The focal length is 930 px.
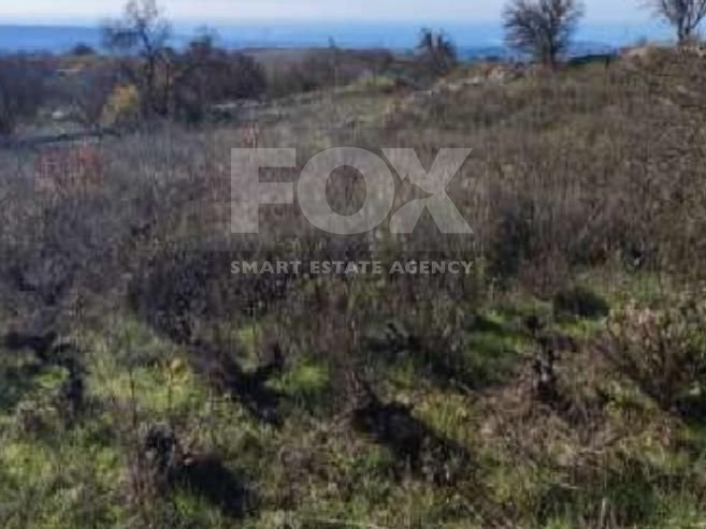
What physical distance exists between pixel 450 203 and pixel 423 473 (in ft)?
14.0

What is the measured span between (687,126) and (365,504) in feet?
8.06

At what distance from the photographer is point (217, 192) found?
942 cm

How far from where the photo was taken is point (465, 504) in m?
3.65

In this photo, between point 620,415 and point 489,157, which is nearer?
point 620,415

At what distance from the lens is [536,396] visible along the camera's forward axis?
4.48 meters

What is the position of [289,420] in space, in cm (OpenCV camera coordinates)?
(-30, 75, 451)

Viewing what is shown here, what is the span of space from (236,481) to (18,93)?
23.3m

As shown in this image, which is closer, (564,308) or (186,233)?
(564,308)

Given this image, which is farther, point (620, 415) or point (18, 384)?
point (18, 384)

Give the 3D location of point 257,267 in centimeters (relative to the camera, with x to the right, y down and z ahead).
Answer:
(-69, 2, 672)

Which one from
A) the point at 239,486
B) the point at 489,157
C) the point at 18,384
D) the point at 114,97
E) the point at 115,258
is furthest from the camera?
the point at 114,97

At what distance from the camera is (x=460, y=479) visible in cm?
388

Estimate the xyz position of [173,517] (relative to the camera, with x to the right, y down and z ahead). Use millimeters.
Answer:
(-701, 987, 3693)

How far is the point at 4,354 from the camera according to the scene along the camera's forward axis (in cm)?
553

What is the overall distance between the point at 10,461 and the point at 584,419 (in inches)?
103

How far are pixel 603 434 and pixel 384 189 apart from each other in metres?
5.15

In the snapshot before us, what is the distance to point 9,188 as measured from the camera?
10355mm

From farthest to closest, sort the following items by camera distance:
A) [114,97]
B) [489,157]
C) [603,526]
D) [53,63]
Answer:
[53,63]
[114,97]
[489,157]
[603,526]

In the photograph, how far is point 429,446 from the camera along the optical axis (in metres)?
4.11

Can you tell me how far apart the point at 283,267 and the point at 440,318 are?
1.55m

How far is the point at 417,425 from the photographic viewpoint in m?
4.30

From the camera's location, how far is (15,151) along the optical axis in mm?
16497
